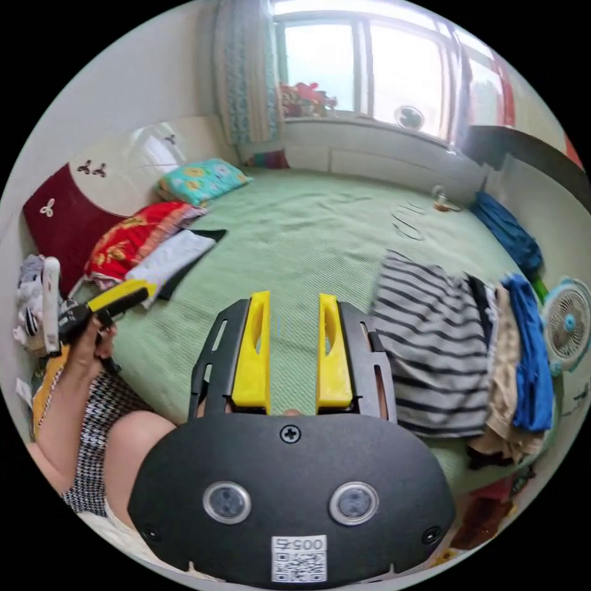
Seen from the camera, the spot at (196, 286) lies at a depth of 0.382 m.
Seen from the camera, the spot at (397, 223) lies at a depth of 0.570 m.
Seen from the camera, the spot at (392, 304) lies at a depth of 0.319 m.
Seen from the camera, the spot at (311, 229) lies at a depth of 0.516 m.
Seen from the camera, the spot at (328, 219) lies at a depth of 0.561 m.
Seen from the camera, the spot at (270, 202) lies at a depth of 0.688 m.
